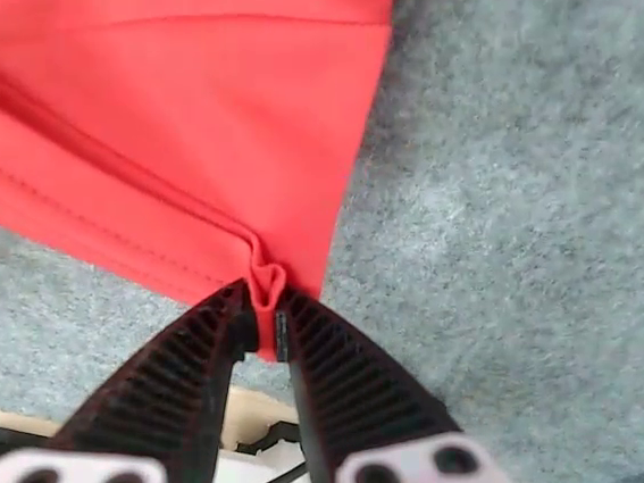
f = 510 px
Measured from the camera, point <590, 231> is 7 in away.
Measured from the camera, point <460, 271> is 7 in away.
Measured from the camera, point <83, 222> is 7 in away.
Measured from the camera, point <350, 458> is 3 in away.
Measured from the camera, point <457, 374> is 8 in away.
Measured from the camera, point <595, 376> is 8 in away.
